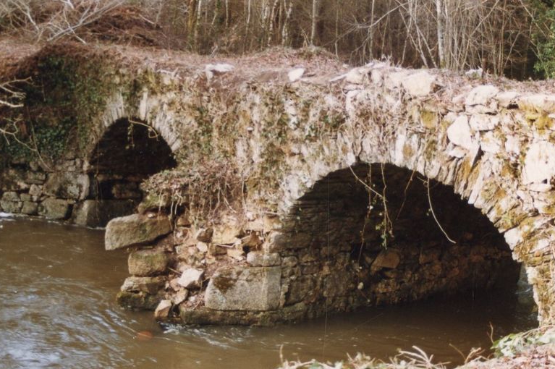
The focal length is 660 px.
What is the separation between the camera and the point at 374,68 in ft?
21.3

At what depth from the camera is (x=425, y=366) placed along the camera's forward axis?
3.86 meters

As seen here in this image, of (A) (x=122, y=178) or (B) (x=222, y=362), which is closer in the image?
(B) (x=222, y=362)

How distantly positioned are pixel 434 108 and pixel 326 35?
543 inches

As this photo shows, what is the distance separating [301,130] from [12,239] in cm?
554

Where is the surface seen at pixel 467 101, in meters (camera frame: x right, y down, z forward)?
(1.56, -0.68, 5.43)

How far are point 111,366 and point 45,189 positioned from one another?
6.47 metres

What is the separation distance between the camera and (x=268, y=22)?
16.7 metres

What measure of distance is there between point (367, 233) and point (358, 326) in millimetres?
1161

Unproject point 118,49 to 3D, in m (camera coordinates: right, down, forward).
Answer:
(-2.76, -2.34, 11.51)

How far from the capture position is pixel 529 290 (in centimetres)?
994

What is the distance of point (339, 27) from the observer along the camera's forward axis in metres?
18.9

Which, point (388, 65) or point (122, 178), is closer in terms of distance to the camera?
point (388, 65)

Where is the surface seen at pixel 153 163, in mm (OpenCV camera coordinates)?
(-2300, -397, 12325)

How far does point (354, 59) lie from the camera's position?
1762 cm

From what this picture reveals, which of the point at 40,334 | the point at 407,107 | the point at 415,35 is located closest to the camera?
the point at 407,107

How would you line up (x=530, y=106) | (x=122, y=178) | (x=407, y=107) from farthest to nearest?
1. (x=122, y=178)
2. (x=407, y=107)
3. (x=530, y=106)

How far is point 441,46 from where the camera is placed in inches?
464

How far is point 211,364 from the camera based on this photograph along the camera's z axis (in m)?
6.80

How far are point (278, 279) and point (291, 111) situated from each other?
199 cm

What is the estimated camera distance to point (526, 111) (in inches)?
195

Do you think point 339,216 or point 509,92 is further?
point 339,216

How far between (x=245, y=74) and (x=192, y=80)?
89cm
